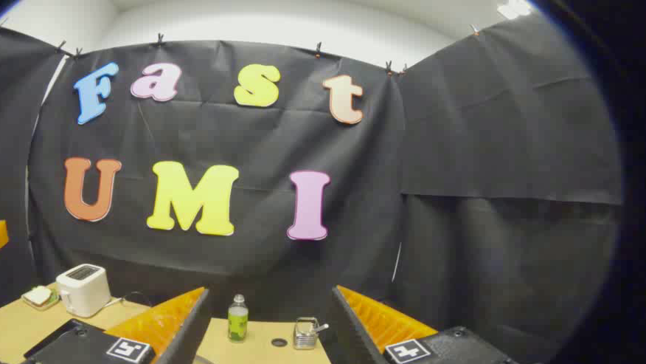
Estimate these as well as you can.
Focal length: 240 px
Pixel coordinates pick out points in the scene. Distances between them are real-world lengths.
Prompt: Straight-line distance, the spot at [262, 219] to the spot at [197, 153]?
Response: A straight line from the spot at [262, 219] to the spot at [197, 153] would be 405 mm long.

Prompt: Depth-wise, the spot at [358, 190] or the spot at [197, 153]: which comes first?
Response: Depth-wise, of the spot at [358, 190] and the spot at [197, 153], the nearer is the spot at [197, 153].

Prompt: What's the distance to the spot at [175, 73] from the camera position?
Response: The range from the camera to the spot at [175, 73] is 825 mm.

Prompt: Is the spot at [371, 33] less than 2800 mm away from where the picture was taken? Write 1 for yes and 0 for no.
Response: 1

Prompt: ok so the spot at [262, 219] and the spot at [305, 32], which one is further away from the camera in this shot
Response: Looking at the spot at [262, 219] and the spot at [305, 32], the one further back is the spot at [305, 32].

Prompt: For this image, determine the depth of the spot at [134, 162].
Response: Looking through the camera, the spot at [134, 162] is about 718 mm away.

